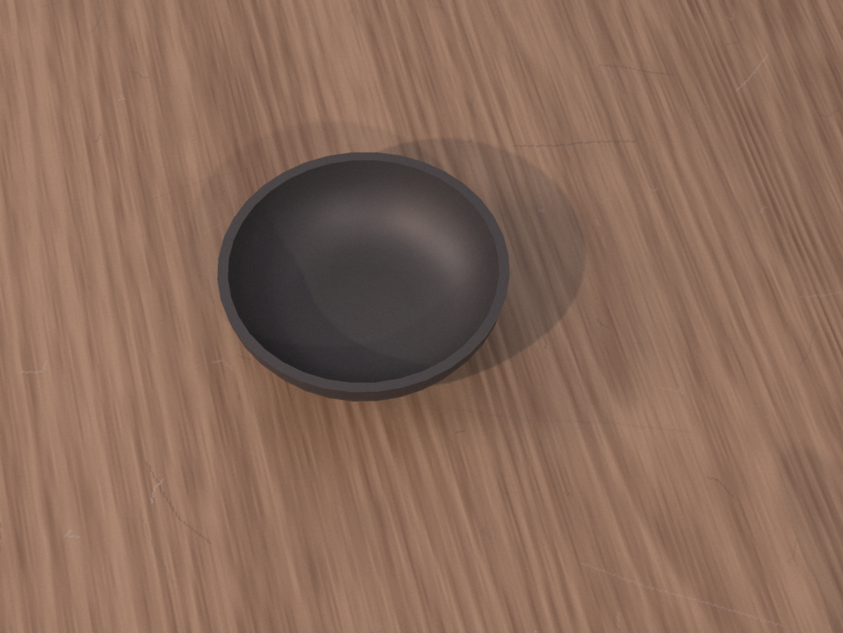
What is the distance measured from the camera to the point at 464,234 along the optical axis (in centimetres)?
58.5

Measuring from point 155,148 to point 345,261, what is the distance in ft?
0.248

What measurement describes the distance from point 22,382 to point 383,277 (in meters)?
0.109

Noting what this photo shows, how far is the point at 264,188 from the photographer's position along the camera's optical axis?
0.581 m

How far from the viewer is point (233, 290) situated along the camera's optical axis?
1.863ft

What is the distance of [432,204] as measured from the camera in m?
0.590

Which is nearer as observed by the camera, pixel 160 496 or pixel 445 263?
pixel 160 496

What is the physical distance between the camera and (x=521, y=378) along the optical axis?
22.64 inches

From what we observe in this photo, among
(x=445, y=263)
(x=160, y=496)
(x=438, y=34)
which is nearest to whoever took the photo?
(x=160, y=496)

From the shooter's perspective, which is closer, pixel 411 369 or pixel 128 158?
pixel 411 369

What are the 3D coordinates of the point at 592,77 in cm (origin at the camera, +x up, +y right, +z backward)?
(7.6, 5.5, -63.8)

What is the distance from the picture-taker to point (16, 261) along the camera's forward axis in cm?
59.7

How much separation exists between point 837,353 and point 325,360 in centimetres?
14.8

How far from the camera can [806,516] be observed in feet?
1.808

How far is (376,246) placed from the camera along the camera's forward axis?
1.952 feet

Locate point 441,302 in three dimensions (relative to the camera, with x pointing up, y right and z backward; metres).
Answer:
(0.004, 0.006, -0.584)

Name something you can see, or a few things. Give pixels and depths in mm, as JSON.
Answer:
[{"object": "bowl", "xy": [363, 276], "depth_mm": 590}]

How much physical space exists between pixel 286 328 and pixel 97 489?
0.235ft
